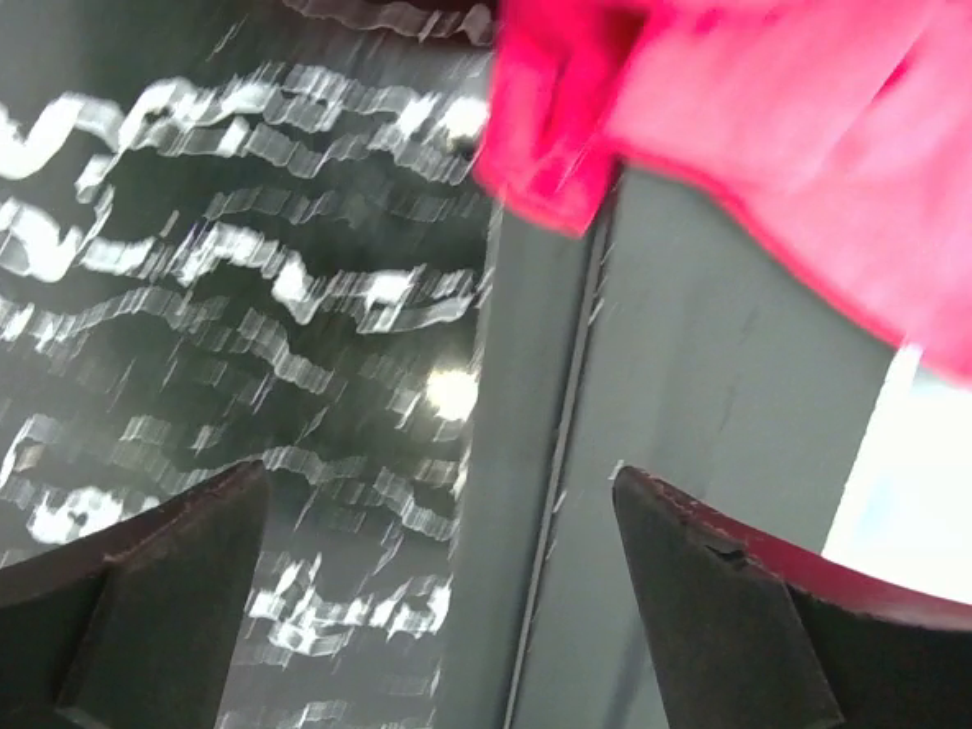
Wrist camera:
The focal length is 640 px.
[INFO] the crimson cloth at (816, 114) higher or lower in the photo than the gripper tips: higher
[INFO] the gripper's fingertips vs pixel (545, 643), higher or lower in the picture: higher
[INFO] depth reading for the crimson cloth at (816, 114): 188 mm
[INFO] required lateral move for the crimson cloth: right
